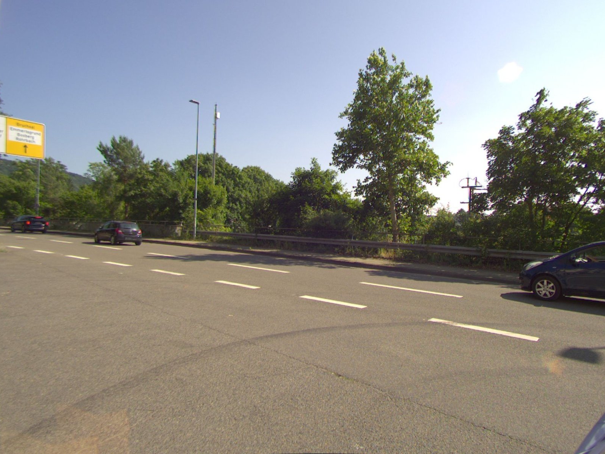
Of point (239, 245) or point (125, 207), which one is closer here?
point (239, 245)

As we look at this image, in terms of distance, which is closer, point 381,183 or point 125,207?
point 381,183

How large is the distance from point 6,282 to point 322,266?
983cm

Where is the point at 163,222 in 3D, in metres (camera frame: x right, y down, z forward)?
(-11.65, -0.39, 32.12)

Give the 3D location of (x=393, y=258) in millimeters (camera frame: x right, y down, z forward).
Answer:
(4226, 1406, 17194)

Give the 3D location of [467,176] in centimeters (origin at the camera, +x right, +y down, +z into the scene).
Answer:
(1822, -532, 4042)

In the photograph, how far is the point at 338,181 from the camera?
24283 millimetres

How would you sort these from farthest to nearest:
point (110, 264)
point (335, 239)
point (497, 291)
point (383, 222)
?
point (383, 222) > point (335, 239) > point (110, 264) > point (497, 291)

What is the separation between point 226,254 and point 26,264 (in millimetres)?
8784

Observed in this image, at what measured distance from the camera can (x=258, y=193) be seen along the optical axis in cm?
2606

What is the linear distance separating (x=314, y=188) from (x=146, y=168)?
19.9m

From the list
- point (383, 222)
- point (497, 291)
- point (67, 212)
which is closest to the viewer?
point (497, 291)

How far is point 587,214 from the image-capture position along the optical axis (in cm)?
1277

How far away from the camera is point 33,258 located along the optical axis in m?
13.5

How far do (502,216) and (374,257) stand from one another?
20.0 ft

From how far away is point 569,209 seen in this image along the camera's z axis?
14.8m

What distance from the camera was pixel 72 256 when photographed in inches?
592

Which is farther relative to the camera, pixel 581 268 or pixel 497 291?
pixel 497 291

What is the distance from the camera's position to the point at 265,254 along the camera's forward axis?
66.6ft

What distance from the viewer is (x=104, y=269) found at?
11.4m

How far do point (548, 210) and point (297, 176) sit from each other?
1431 centimetres

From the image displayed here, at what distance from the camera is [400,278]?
11.8 meters

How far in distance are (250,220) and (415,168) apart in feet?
40.0
